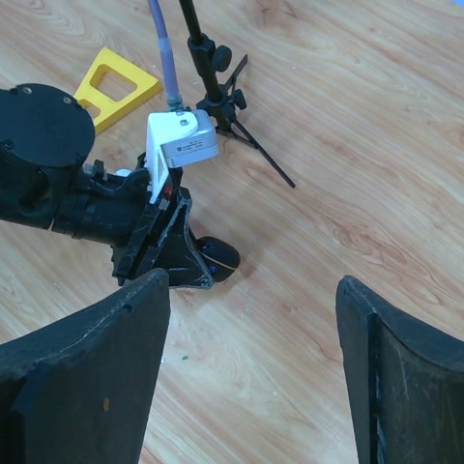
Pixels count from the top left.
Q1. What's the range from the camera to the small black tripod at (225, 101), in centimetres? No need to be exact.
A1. 43

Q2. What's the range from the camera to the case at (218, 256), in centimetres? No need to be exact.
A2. 41

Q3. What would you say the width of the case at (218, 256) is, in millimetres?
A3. 33

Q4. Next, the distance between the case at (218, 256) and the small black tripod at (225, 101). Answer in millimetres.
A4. 161

